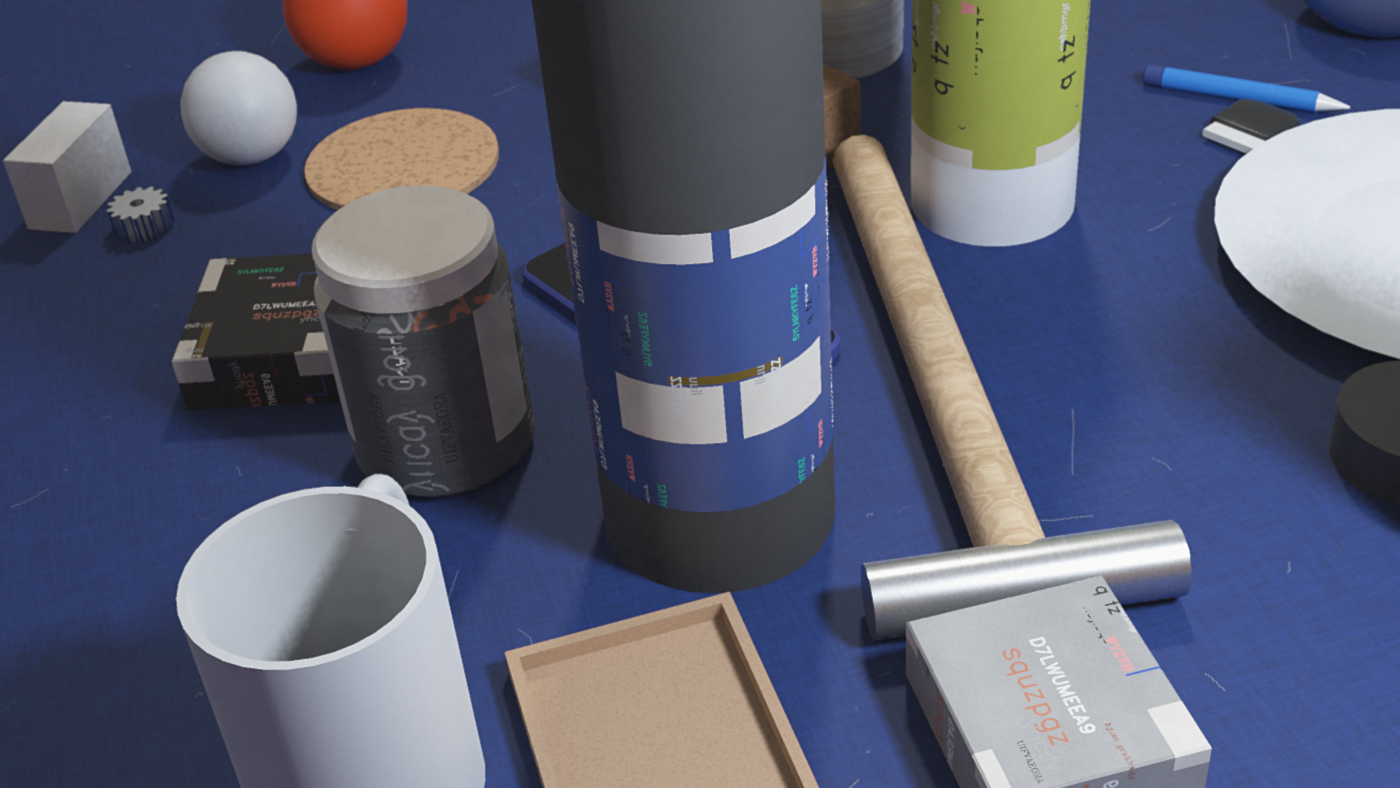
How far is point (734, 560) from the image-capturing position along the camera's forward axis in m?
0.62

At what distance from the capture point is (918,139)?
0.79 meters

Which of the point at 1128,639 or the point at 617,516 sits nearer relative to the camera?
the point at 1128,639

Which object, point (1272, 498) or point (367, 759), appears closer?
point (367, 759)

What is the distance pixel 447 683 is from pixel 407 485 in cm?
16.1

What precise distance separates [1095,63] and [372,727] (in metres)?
0.58

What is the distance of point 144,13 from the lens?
3.432 feet

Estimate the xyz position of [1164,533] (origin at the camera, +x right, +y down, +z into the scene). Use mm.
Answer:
(160, 48, 604)

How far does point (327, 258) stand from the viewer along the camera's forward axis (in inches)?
24.93

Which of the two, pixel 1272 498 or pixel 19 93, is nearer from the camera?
pixel 1272 498

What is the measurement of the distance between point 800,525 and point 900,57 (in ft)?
1.28

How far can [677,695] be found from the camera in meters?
0.59

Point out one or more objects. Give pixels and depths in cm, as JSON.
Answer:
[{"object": "ball", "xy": [238, 108], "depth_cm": 85.8}, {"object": "gear", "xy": [140, 215], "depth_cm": 83.9}]

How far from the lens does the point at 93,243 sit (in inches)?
33.39

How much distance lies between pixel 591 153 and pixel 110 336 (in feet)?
1.14

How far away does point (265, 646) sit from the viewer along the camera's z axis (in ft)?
1.84

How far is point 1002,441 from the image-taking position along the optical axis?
65.6cm

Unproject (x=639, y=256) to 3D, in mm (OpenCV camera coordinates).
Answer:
(-19, -43, 545)
